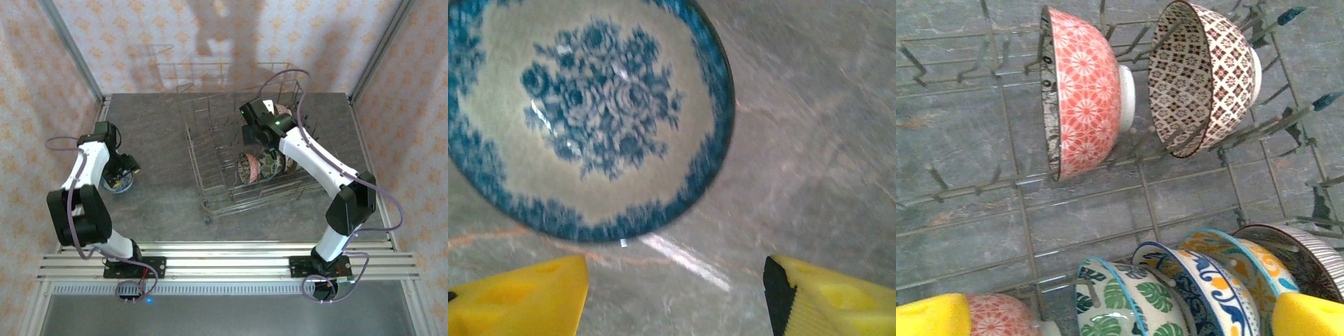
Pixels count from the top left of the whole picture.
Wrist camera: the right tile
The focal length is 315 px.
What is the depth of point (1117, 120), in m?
0.20
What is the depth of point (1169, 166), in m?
0.34
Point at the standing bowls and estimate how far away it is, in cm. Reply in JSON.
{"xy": [1086, 88], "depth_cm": 17.6}
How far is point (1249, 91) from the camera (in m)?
0.22
